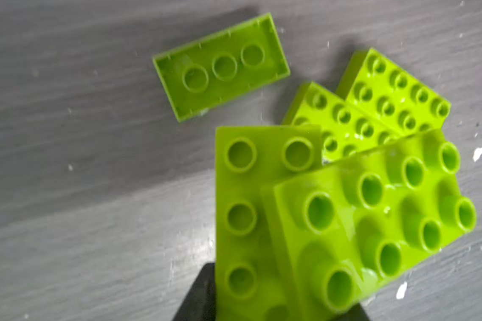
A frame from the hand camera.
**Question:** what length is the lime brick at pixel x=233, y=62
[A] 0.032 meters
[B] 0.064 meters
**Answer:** B

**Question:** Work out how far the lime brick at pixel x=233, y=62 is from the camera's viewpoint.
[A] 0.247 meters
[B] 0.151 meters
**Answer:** B

